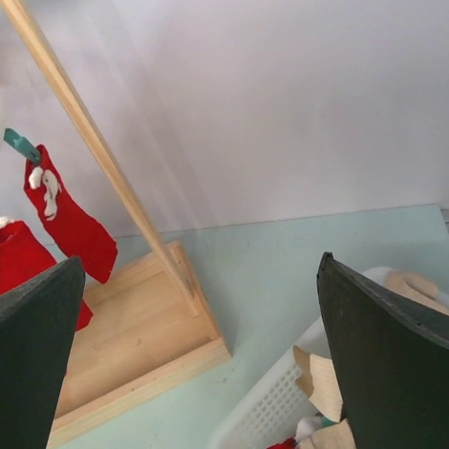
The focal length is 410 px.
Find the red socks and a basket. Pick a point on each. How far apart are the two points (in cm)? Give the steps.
Red socks: pixel (68, 224), depth: about 52.4 cm
Basket: pixel (273, 406), depth: about 51.6 cm
Difference in the image plane: about 34.6 cm
Depth difference = 52.4 - 51.6 = 0.8 cm
Total distance = sqrt(difference in the image plane^2 + depth difference^2) = sqrt(34.6^2 + 0.8^2) = 34.6 cm
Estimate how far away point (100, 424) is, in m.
0.639
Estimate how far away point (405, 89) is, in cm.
56.9
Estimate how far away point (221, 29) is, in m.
0.531
